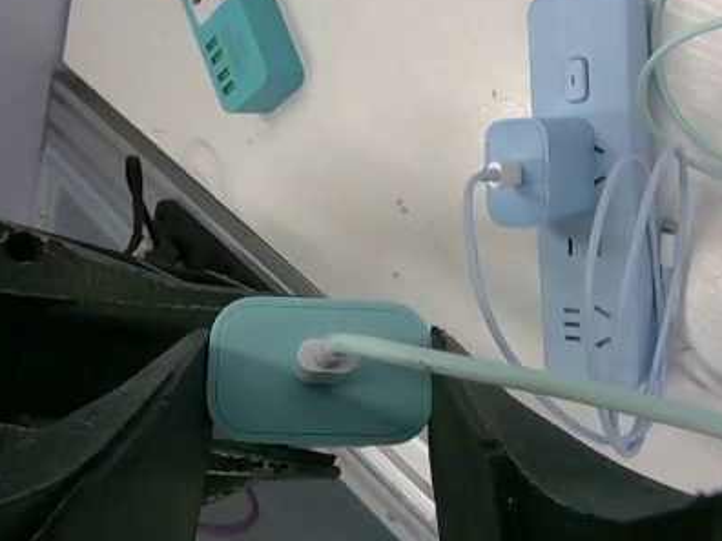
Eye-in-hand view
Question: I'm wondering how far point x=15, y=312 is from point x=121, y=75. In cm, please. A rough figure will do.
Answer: About 44 centimetres.

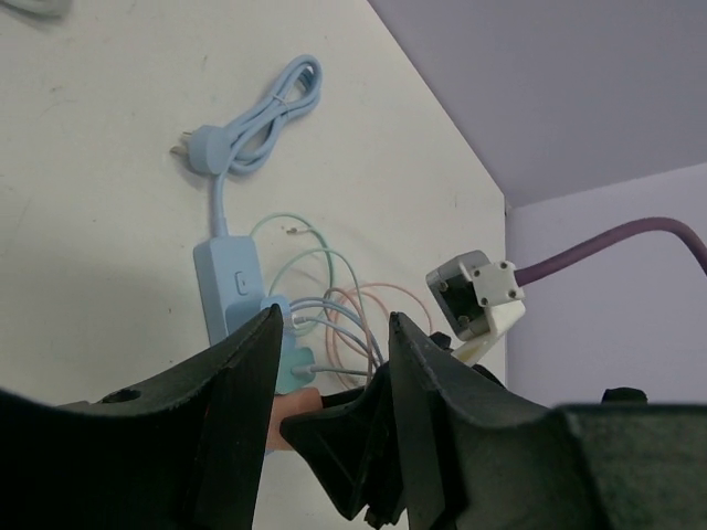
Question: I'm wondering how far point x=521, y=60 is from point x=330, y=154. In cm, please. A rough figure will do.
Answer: About 41 centimetres.

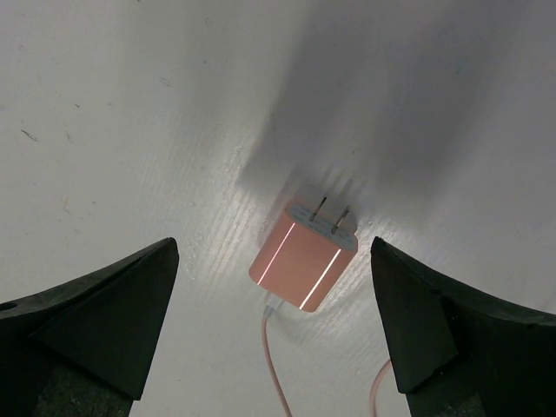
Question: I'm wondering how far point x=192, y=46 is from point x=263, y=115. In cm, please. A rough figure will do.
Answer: About 5 centimetres.

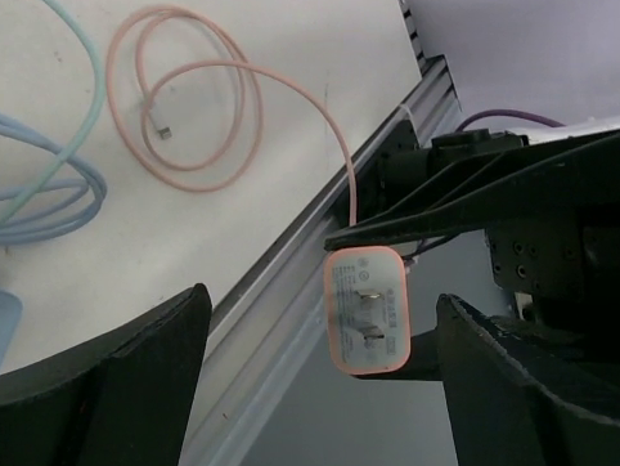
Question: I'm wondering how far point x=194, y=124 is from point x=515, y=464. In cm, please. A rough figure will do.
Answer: About 32 centimetres.

